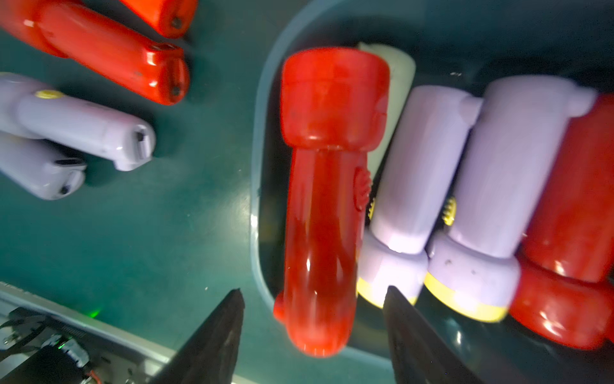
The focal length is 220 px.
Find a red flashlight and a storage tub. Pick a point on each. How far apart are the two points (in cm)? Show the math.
Red flashlight: pixel (319, 199), depth ≈ 8.3 cm
Storage tub: pixel (257, 186), depth ≈ 10.5 cm
Difference in the image plane ≈ 2.9 cm
Depth difference = 10.5 - 8.3 = 2.2 cm
Straight-line distance = √(difference in the image plane² + depth difference²) = √(2.9² + 2.2²) = 3.6 cm
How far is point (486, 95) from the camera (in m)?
0.116
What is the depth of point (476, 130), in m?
0.118
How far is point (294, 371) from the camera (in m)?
0.219
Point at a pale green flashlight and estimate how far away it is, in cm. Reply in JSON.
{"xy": [399, 86], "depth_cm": 11.2}
